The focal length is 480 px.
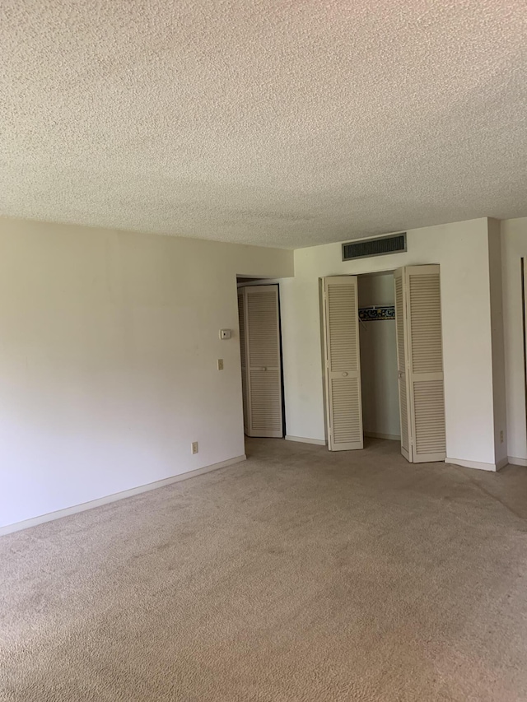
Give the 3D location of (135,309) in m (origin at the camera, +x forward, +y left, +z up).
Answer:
(4.49, 1.19, 0.39)

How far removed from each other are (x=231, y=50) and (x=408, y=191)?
2243 mm

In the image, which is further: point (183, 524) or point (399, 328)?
point (399, 328)

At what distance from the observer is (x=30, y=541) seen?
353 centimetres

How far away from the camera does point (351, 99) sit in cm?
205

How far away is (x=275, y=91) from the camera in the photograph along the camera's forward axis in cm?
194

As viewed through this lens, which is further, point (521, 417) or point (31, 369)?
point (521, 417)

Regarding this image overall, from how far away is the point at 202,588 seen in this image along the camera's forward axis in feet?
9.09

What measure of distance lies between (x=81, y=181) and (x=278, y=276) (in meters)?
3.26

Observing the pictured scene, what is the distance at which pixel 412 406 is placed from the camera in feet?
16.3

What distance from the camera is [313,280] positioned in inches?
234

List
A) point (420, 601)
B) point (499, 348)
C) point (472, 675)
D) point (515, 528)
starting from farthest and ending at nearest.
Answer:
1. point (499, 348)
2. point (515, 528)
3. point (420, 601)
4. point (472, 675)

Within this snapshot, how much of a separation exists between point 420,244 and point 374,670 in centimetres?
403

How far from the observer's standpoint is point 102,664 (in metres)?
2.17

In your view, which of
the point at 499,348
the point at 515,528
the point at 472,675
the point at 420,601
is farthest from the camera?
the point at 499,348

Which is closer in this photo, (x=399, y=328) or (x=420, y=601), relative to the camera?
(x=420, y=601)

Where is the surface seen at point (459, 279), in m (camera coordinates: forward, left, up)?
(4.75, -1.93, 0.71)

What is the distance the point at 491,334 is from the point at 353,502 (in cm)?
208

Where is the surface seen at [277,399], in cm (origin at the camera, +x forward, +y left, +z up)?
(639, -18, -64)

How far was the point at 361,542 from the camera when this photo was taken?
3242 mm

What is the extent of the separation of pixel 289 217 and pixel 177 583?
298 centimetres

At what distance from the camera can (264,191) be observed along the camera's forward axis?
132 inches

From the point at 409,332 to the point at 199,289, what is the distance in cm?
222
